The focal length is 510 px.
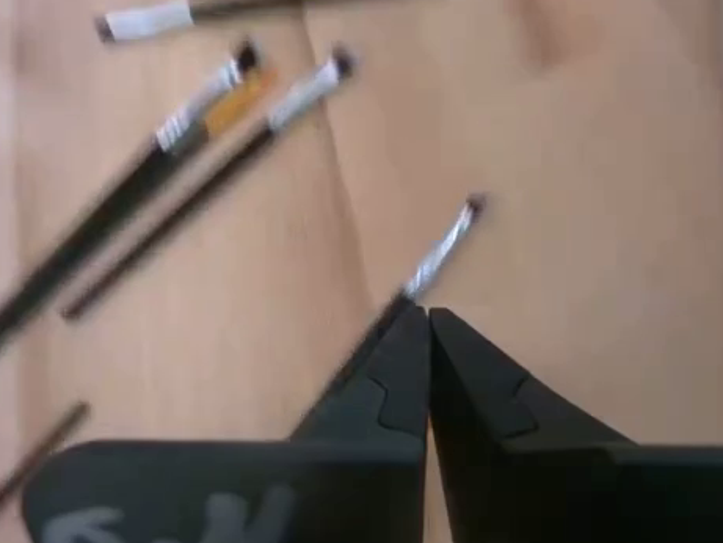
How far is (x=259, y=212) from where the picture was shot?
179 mm

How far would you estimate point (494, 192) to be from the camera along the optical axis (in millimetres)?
155

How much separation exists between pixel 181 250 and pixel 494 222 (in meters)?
0.110

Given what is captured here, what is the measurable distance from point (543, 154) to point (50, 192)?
0.192 meters

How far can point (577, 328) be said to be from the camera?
0.138 m

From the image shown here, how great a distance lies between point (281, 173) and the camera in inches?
7.10

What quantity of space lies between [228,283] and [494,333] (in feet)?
0.297

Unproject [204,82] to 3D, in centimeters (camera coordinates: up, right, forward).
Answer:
(7.4, -6.1, 20.2)

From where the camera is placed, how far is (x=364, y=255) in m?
0.163

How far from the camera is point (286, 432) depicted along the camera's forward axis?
0.513 feet

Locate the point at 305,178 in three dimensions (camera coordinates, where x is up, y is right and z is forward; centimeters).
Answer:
(3.2, -1.9, 17.7)

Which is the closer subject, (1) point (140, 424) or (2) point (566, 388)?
(2) point (566, 388)

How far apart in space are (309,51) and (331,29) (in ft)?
0.038

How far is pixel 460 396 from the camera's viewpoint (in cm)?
7.5

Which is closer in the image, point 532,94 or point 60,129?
point 532,94

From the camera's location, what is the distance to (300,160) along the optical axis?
0.179 meters

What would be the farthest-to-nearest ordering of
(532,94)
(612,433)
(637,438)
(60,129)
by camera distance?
1. (60,129)
2. (532,94)
3. (637,438)
4. (612,433)

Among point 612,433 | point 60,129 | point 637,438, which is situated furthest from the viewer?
point 60,129

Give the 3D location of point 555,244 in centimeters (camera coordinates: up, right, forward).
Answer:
(0.8, 5.7, 14.5)

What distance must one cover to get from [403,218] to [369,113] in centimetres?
4.1

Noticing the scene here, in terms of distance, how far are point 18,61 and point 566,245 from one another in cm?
25.4

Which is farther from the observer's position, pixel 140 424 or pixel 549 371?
pixel 140 424

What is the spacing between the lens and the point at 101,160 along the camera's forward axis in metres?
0.209
